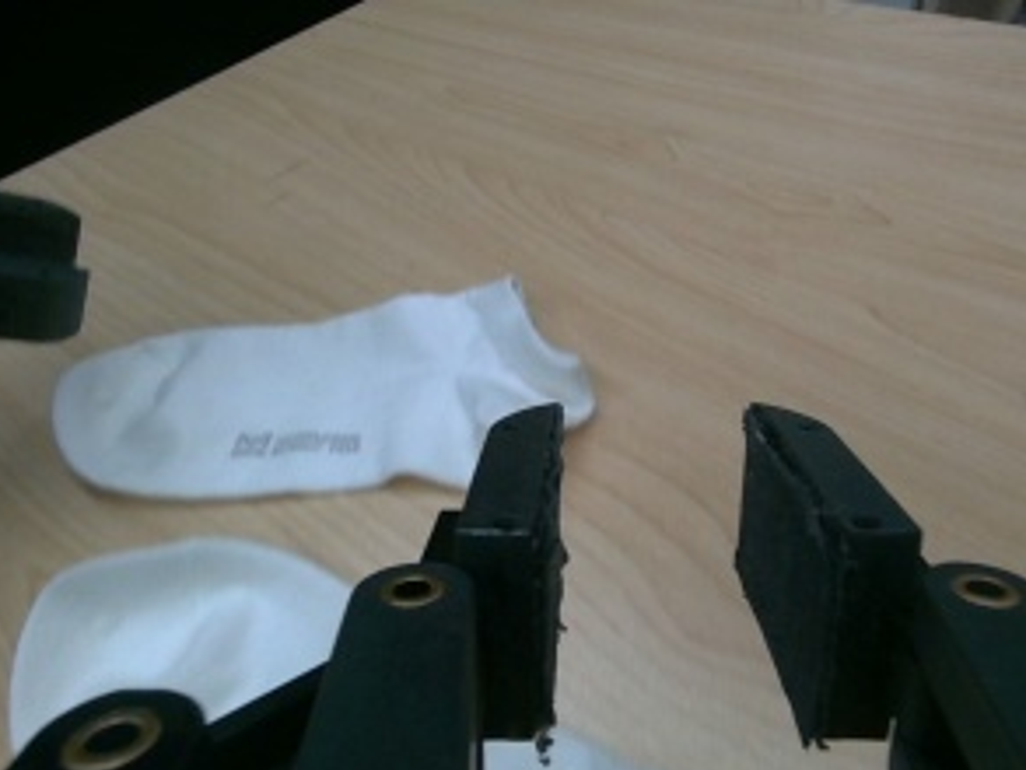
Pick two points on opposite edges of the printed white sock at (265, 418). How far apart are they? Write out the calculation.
True span ≈ 16.9 cm
Endpoints: (66, 452), (580, 365)
Span in pixels = √((580 - 66)² + (452 - 365)²) = 521 px
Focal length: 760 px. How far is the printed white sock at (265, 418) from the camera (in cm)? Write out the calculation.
Distance = focal length · true span / span in pixels = 760 · 16.9 / 521 = 24.7 cm
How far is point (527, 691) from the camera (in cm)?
7.8
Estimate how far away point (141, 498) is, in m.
0.239
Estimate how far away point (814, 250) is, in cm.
27.9
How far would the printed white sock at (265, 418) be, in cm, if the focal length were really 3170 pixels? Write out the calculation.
Distance = focal length · true span / span in pixels = 3170 · 16.9 / 521 = 102.8 cm
